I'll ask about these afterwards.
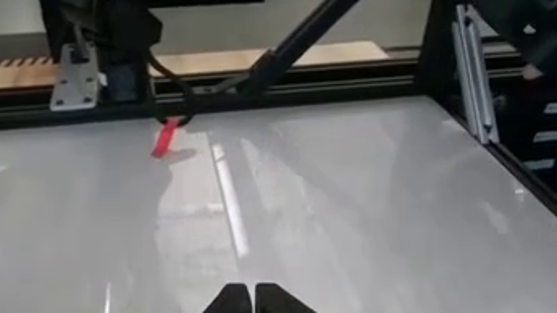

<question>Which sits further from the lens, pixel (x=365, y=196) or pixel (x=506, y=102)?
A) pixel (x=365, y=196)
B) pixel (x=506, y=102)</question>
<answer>B) pixel (x=506, y=102)</answer>
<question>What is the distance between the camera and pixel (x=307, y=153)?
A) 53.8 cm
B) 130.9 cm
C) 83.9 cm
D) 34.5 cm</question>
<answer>A) 53.8 cm</answer>
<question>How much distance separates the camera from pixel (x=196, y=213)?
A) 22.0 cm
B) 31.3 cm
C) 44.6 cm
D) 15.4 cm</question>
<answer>C) 44.6 cm</answer>
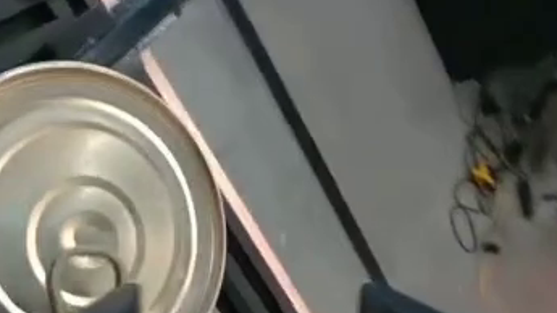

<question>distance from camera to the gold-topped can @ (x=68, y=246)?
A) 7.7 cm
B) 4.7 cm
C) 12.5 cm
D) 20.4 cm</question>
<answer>C) 12.5 cm</answer>
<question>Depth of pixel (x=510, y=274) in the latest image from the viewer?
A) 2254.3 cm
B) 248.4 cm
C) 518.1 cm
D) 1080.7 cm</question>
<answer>B) 248.4 cm</answer>
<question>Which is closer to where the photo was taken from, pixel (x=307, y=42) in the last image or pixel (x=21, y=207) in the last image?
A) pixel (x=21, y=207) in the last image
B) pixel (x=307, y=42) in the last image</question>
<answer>A) pixel (x=21, y=207) in the last image</answer>
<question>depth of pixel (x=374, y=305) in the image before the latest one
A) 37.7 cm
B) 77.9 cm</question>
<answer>A) 37.7 cm</answer>
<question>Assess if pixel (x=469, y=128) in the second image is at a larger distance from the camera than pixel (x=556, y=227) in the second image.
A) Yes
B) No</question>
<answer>B) No</answer>
